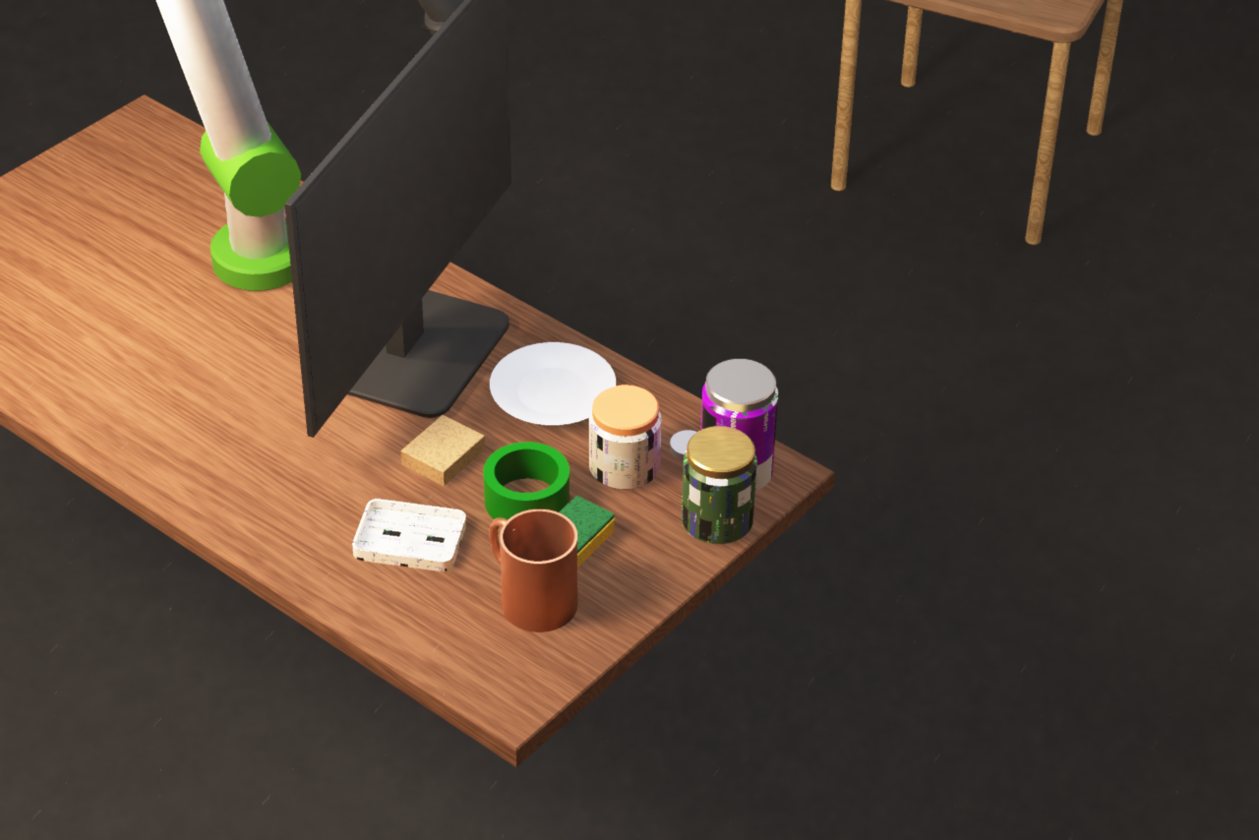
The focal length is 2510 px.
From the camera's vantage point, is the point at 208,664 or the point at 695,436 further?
the point at 208,664

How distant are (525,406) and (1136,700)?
46.26 inches

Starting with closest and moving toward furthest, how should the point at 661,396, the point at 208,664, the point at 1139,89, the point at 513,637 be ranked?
the point at 513,637, the point at 661,396, the point at 208,664, the point at 1139,89

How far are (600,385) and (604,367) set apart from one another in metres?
0.030

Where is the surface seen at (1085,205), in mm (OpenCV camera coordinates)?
(846, -399, 4655)

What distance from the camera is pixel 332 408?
2.961 metres

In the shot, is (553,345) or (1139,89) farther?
(1139,89)

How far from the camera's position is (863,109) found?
487.8 cm

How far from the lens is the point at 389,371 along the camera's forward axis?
3.133 m

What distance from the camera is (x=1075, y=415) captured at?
421.4 cm

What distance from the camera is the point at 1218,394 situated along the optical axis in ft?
13.969

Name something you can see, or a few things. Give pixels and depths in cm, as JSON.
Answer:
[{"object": "plate", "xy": [550, 383], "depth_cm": 312.9}, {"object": "box", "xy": [443, 450], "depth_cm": 300.4}]

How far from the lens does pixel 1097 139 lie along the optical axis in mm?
4814

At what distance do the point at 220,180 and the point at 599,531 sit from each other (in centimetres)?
70.0

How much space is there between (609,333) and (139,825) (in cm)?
127.6

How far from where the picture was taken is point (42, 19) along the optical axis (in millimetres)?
5083

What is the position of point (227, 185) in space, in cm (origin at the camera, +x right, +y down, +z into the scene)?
(-50.5, -29.5, 315.0)

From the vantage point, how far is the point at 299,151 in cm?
475.1
